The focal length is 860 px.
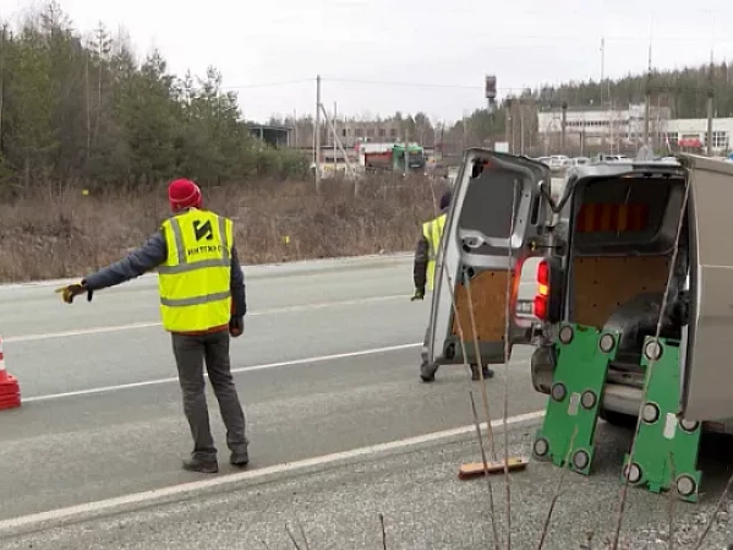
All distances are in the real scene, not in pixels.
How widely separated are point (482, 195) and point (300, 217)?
22925 millimetres

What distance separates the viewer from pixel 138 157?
46.8 meters

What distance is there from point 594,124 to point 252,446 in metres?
48.8

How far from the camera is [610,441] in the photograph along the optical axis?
5.85 m

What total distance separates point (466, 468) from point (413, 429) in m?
1.10

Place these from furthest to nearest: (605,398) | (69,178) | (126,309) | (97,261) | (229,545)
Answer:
(69,178) > (97,261) > (126,309) > (605,398) > (229,545)

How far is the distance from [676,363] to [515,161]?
5.68 ft

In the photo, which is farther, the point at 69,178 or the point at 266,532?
the point at 69,178

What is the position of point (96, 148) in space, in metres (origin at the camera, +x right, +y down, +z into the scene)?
(-14.72, -6.86, 46.91)

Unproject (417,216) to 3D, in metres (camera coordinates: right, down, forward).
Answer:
(1.59, -1.81, 26.63)

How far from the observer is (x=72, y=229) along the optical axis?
91.3ft

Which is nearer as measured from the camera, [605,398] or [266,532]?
[266,532]

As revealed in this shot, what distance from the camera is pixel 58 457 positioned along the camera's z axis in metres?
5.64

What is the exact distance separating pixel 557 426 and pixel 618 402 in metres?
0.42

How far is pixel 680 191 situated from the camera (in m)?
6.09

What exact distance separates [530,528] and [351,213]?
81.6 ft

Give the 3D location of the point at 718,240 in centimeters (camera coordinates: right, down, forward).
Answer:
(179, -17, 439)

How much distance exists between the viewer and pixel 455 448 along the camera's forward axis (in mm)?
5732

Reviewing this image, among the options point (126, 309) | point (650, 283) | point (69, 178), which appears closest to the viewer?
point (650, 283)

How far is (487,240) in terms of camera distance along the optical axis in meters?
6.00

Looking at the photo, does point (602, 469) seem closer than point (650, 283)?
Yes

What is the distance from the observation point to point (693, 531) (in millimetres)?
4320

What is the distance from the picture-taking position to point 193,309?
5314mm
